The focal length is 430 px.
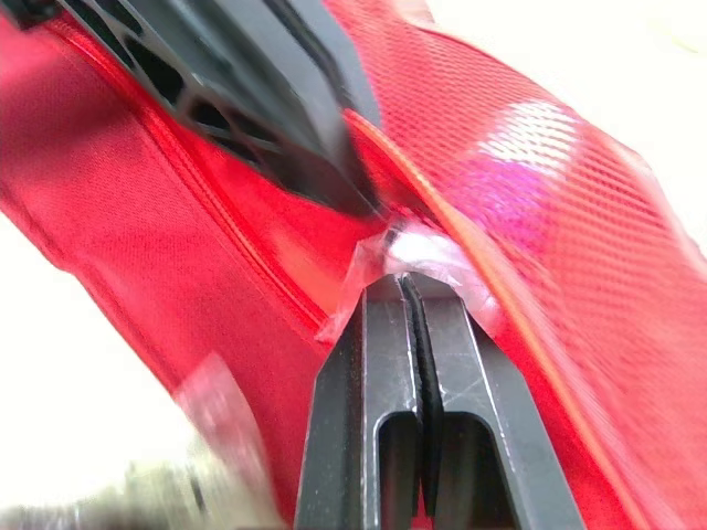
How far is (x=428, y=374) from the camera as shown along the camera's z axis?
63 mm

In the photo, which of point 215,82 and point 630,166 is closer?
point 215,82

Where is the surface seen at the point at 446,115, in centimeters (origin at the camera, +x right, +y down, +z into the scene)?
(2.6, -4.3, 12.1)

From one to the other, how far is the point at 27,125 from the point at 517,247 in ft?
0.393

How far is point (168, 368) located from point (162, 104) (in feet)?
0.193

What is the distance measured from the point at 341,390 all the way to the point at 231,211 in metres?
0.065

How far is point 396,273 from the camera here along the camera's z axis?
0.304ft

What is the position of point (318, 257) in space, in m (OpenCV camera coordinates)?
(-0.009, -0.002, 0.107)

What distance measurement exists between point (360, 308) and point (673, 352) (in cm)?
8.7

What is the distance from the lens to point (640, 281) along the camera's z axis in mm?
114

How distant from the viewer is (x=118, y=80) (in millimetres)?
109

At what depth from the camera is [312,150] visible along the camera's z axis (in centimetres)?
8.5

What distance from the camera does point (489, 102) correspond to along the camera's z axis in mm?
127

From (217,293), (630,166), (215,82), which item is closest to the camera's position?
(215,82)

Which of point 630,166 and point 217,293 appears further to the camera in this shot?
point 630,166

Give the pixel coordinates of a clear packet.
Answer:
(371, 260)

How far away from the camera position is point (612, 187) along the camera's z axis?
0.121 metres

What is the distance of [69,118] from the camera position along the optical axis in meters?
0.105
